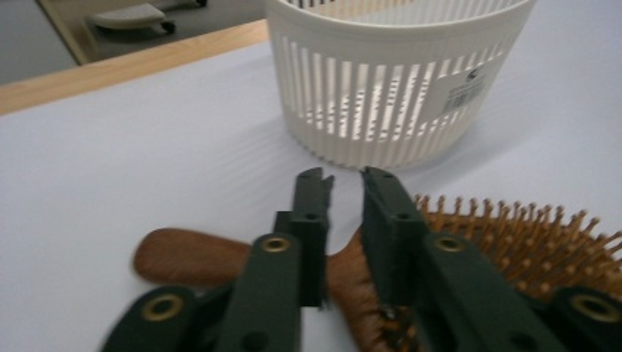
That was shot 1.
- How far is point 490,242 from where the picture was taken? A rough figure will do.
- About 14 cm
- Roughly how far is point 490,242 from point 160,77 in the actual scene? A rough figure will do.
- About 30 cm
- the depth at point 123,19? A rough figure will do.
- About 151 cm
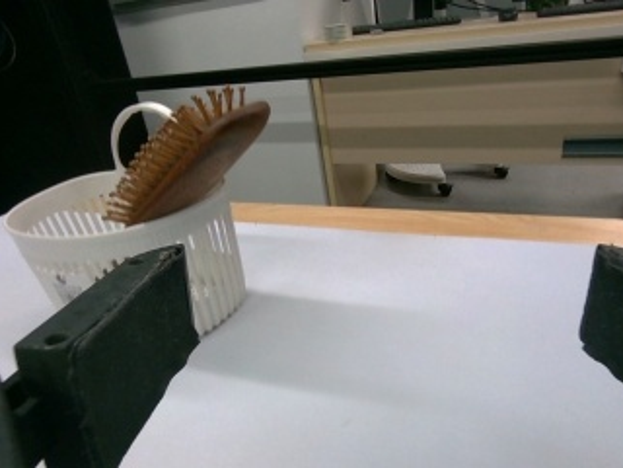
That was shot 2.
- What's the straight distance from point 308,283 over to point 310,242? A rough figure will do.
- About 7 cm
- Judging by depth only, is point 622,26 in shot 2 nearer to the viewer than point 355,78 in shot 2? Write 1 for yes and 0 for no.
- 1
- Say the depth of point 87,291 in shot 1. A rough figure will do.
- About 17 cm
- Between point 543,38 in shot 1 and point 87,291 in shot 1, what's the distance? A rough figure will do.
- About 43 cm
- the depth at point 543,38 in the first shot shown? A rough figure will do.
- About 32 cm
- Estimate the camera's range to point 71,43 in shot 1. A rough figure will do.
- About 108 cm
